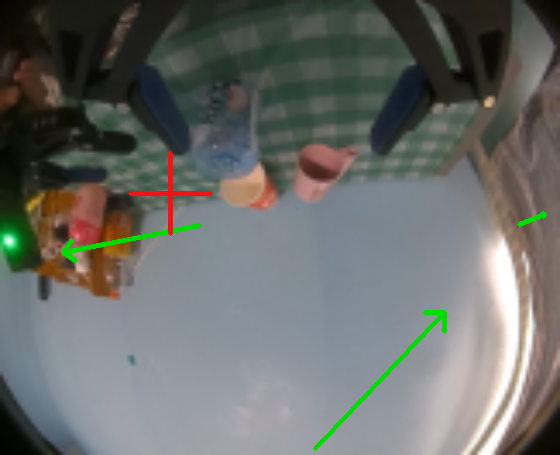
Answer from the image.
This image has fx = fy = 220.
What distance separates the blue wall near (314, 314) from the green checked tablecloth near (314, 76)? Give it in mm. 418 mm
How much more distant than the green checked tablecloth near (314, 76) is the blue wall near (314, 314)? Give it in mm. 201 mm
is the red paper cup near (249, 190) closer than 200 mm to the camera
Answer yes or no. no
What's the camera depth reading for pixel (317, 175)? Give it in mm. 392 mm
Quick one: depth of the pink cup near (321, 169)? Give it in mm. 381 mm
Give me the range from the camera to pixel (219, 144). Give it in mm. 182 mm
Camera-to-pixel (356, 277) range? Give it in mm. 420 mm
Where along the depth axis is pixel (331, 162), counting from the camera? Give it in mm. 357 mm
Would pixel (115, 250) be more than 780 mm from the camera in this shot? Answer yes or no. no
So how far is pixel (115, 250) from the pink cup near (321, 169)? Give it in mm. 566 mm
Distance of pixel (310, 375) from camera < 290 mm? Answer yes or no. no
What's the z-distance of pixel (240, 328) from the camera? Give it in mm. 429 mm
